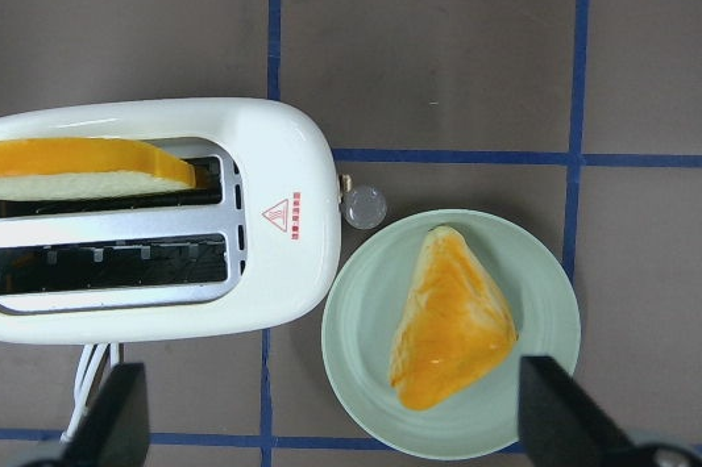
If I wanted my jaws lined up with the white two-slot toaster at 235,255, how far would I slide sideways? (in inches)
Roughly 1.5in left.
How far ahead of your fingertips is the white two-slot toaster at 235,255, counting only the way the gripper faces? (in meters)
0.167m along the approach axis.
